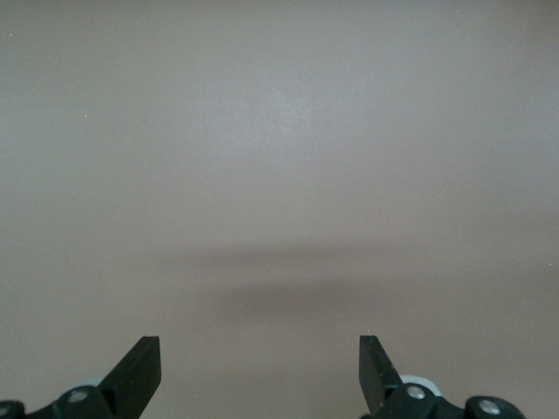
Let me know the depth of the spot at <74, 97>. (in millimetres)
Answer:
563 millimetres
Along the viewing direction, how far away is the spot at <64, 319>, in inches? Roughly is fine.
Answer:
24 inches
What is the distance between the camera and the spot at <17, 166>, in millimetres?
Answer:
578 millimetres
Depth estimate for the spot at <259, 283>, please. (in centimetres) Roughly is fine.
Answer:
60 centimetres
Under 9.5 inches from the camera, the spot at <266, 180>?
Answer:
no
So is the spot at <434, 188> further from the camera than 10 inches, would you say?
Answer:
yes
